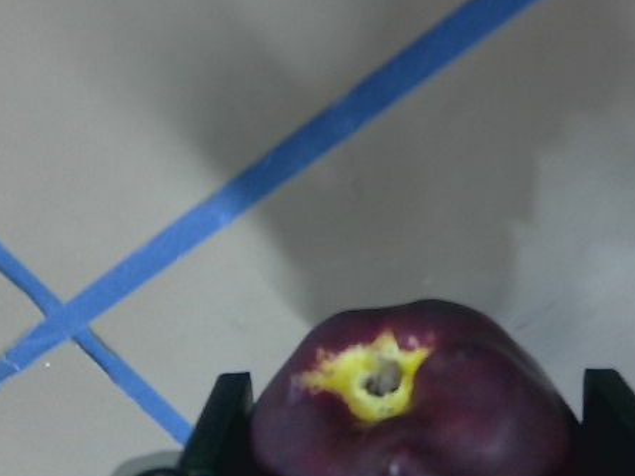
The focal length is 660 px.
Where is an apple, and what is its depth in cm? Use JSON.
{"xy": [414, 398], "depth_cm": 13.9}
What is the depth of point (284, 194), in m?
0.194
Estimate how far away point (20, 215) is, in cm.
20.9
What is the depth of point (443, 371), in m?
0.141
